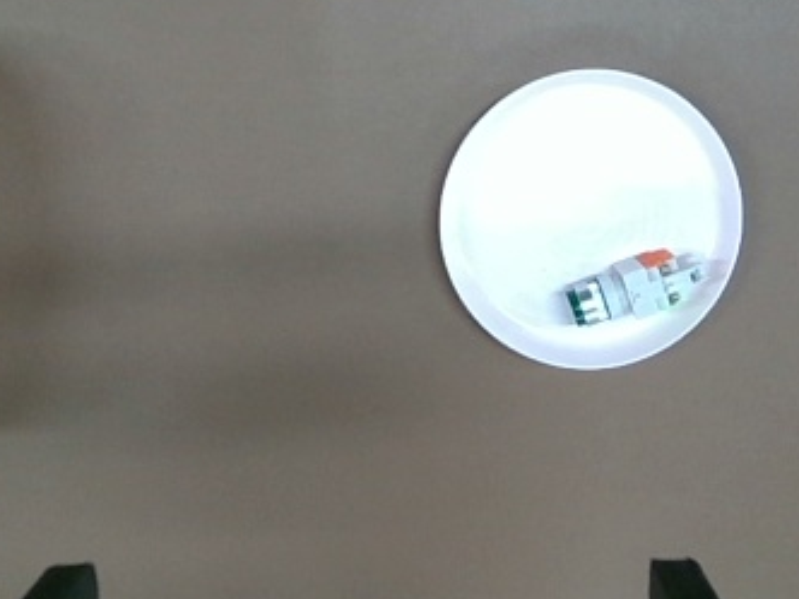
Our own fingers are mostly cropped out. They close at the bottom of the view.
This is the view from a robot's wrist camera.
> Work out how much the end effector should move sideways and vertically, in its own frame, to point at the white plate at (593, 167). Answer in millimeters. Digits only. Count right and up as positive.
(+112, +55)
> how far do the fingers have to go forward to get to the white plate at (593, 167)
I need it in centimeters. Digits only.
42.1
